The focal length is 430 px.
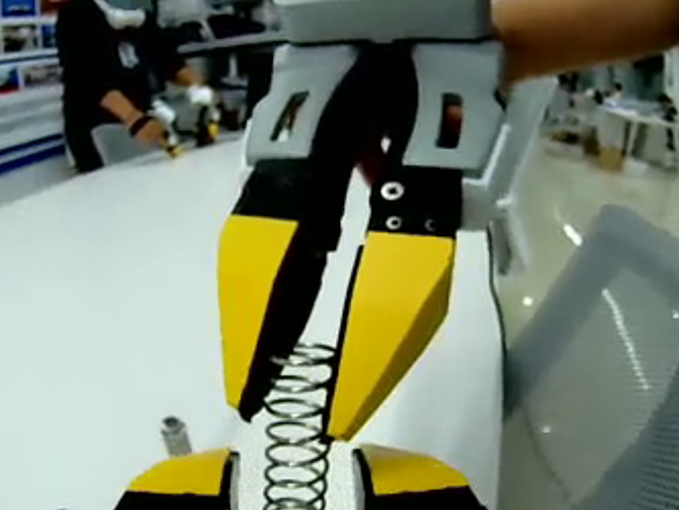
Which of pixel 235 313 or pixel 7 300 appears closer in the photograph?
pixel 235 313

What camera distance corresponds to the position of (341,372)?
87 mm

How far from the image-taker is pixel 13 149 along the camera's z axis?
1.862 meters

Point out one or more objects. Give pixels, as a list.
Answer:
- spring [298,451]

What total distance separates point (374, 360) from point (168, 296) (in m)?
0.440

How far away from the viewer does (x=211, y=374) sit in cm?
35.0

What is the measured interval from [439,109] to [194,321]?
1.228ft

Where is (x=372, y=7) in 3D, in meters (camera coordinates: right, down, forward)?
(0.013, -0.082, 0.127)

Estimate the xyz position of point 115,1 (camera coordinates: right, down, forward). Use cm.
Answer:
(-76.3, -90.3, 117.9)

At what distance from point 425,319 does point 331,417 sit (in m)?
0.029

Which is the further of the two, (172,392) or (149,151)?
(149,151)

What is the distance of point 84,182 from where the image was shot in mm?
1101

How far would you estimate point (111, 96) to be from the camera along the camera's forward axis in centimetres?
121.9

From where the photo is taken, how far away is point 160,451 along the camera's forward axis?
264 millimetres

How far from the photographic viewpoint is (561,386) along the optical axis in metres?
0.288

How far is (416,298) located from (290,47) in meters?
0.112

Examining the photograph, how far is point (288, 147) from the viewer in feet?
0.398

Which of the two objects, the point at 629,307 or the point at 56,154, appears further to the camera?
the point at 56,154
